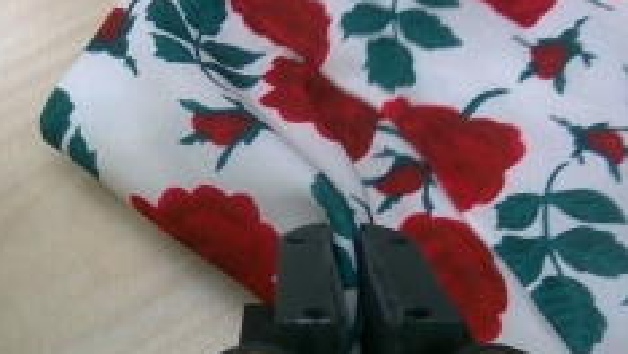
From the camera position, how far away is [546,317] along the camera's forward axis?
10.2cm

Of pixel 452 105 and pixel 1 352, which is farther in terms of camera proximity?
pixel 452 105

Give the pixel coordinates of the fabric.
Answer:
(602,111)

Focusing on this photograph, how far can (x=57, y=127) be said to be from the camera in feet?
0.380

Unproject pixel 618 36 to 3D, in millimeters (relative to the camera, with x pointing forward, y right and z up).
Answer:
(156, 78, 36)

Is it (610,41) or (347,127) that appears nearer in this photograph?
(347,127)

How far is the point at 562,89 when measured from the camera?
0.479ft

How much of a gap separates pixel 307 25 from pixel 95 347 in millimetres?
91

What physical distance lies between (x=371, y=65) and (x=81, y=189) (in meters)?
0.076

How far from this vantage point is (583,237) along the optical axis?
112mm

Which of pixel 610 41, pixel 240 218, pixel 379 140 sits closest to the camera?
pixel 240 218

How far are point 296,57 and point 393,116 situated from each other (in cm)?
2.7

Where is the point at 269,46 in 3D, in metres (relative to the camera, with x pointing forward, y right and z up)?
(0.142, -0.011, 0.031)

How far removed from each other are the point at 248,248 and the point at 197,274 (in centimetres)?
2.5

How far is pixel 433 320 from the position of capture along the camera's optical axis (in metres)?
0.072

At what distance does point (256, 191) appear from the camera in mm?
104

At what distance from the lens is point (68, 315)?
11.8cm

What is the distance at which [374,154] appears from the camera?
4.88 inches
